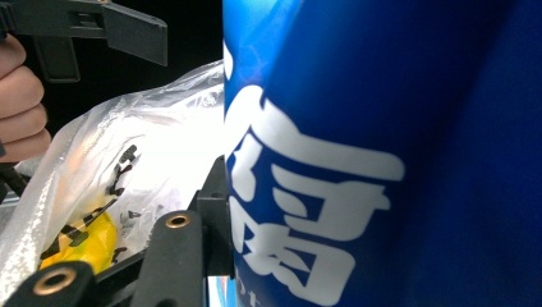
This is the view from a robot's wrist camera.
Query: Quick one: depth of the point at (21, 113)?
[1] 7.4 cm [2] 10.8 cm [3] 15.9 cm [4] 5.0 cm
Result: [3]
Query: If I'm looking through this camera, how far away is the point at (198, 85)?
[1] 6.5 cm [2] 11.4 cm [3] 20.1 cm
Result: [3]
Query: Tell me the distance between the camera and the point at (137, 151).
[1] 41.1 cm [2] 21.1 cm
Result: [2]
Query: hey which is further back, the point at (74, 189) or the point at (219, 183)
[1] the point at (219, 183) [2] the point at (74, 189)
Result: [2]
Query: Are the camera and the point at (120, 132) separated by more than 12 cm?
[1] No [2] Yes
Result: [2]
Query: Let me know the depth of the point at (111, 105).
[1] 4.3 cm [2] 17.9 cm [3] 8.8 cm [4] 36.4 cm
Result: [2]
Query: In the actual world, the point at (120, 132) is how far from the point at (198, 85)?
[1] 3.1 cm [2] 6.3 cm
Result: [2]
